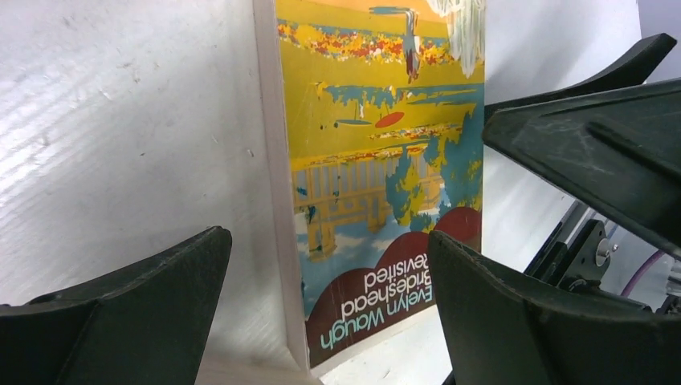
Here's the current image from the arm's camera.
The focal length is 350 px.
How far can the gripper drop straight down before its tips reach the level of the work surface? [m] 0.027
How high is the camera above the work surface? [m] 0.152
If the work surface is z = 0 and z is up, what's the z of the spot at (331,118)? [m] 0.024
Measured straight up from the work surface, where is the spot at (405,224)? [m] 0.022
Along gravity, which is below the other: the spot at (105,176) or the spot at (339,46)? spot at (105,176)
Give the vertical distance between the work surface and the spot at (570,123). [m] 0.088
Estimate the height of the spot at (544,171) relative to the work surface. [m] 0.082
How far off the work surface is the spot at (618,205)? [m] 0.102
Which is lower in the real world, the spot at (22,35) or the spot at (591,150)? spot at (22,35)
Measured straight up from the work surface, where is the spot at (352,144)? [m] 0.023
